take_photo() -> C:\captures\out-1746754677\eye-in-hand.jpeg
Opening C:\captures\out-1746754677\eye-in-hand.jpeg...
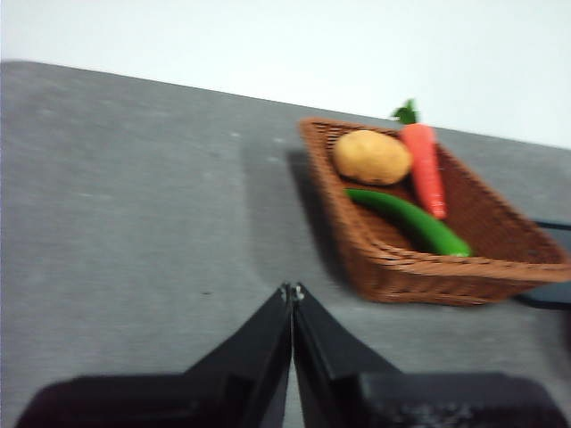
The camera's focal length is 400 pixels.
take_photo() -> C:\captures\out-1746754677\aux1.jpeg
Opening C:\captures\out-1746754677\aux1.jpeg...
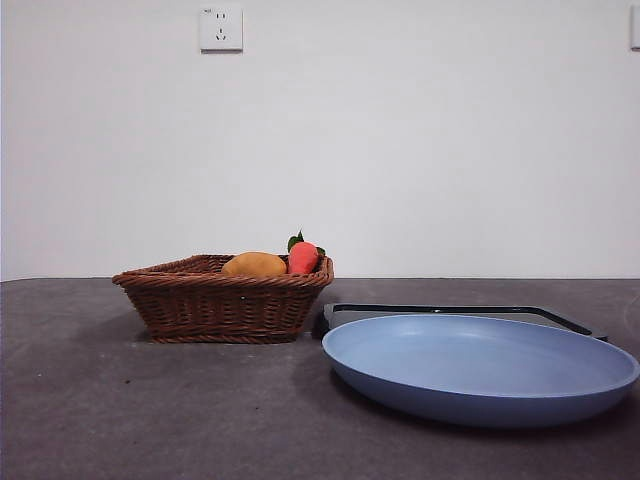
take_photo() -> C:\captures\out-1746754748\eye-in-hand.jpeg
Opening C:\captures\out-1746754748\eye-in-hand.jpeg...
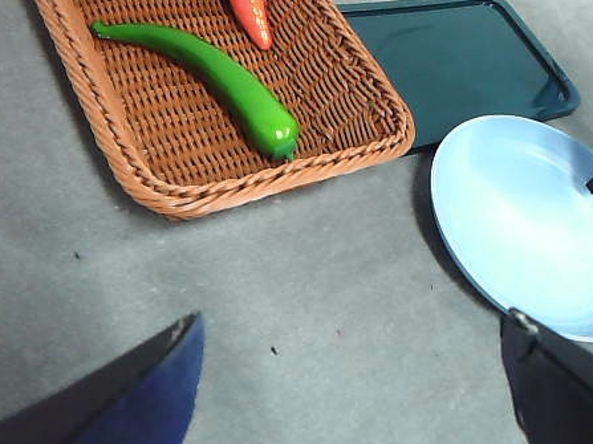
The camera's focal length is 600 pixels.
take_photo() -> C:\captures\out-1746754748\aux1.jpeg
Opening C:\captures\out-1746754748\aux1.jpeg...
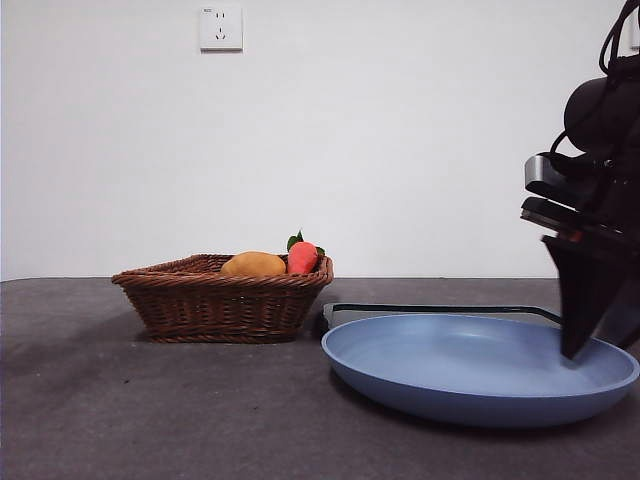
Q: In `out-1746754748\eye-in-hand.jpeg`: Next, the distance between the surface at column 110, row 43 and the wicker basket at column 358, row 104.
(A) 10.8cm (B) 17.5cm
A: (B) 17.5cm
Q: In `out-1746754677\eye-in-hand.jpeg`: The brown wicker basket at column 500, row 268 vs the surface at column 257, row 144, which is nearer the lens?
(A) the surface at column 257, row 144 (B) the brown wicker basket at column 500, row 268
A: (B) the brown wicker basket at column 500, row 268
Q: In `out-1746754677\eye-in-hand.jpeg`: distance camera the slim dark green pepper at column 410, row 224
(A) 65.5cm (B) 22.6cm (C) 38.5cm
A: (C) 38.5cm
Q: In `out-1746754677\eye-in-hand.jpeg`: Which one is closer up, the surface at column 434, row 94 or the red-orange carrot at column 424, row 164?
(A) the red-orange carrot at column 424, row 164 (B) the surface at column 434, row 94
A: (A) the red-orange carrot at column 424, row 164
